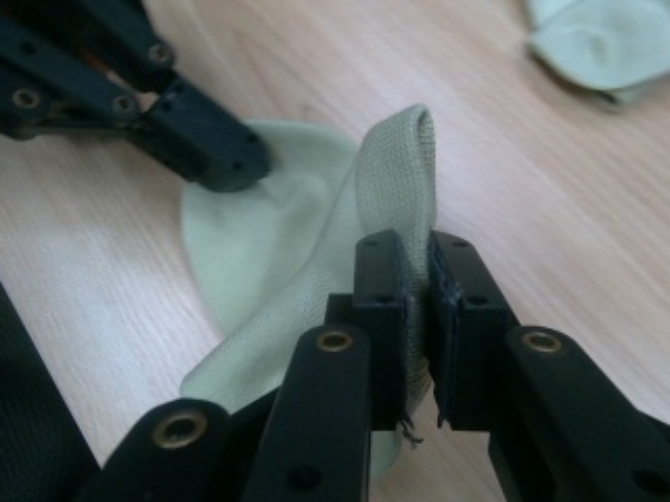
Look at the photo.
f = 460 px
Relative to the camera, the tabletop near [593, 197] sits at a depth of 6.5 inches.
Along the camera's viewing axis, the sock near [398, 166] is 4.2 inches out.
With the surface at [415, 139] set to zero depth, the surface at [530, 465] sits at -1.5 inches.
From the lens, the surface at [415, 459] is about 5.4 inches away.
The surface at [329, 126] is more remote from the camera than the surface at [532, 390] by 4.8 inches.
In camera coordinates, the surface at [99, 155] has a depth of 7.1 inches.
